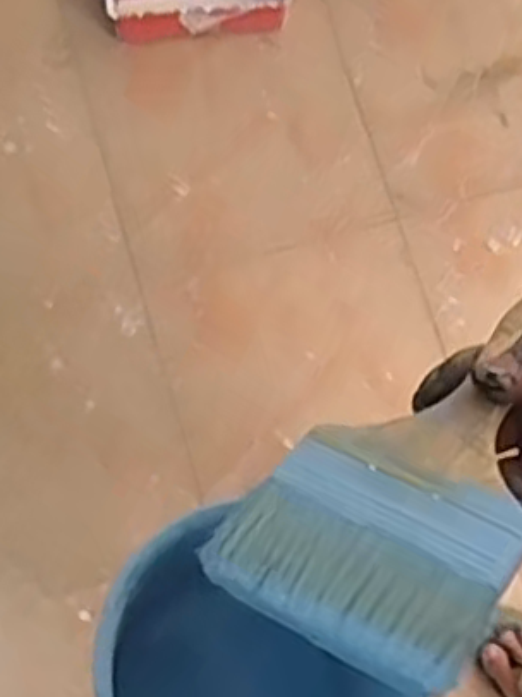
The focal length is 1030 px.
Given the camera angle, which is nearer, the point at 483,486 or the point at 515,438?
the point at 483,486

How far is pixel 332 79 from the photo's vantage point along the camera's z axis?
1637mm

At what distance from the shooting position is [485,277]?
59.67 inches

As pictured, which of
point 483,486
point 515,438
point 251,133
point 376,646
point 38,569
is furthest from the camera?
point 251,133

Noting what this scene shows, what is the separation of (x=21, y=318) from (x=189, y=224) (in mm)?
280

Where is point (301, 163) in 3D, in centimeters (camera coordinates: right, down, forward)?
(6.3, -27.5, 158.7)

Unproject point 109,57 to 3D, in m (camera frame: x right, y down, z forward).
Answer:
(-0.226, -0.436, 1.633)

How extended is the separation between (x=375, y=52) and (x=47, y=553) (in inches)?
35.76

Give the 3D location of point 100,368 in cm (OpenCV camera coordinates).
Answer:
(-22.7, 3.1, 150.1)

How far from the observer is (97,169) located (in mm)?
1598

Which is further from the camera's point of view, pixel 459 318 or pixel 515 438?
pixel 459 318

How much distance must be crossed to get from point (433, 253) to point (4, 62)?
2.357 ft

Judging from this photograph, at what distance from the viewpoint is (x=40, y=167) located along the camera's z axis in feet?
5.29

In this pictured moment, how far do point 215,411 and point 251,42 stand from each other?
0.58 m

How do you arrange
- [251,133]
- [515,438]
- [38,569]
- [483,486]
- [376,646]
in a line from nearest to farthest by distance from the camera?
[376,646], [483,486], [515,438], [38,569], [251,133]

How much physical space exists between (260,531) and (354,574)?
0.04 m

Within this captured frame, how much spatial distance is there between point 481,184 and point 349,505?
1.30 meters

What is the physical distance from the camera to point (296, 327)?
1.51 meters

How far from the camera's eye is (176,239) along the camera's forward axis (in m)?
1.56

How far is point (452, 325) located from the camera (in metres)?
1.51

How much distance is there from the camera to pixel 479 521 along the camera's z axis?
1.145 ft

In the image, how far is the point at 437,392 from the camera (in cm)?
39.5
